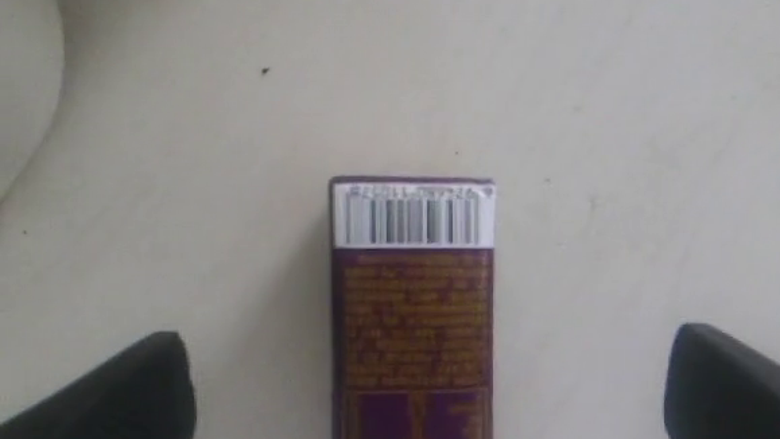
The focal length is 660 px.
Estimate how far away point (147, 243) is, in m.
0.174
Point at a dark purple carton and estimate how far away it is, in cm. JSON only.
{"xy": [411, 237], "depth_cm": 12.2}
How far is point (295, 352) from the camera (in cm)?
17.7
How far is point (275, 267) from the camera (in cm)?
17.6
